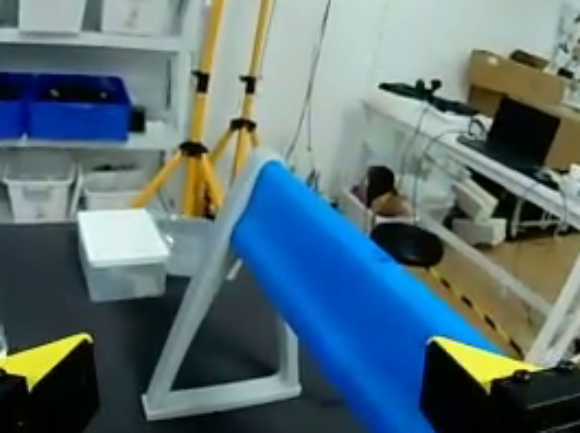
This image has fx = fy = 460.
In reality, the white box located at (x=125, y=254) is 11 centimeters wide.
The depth of the white box located at (x=125, y=254) is 54 centimeters.
